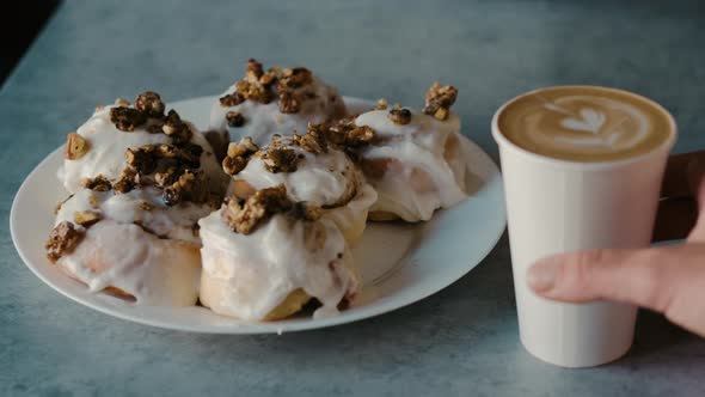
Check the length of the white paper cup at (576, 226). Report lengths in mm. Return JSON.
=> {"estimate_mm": 127}
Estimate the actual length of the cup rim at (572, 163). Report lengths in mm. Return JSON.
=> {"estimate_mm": 84}
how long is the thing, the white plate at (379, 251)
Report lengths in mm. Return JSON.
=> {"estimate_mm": 264}
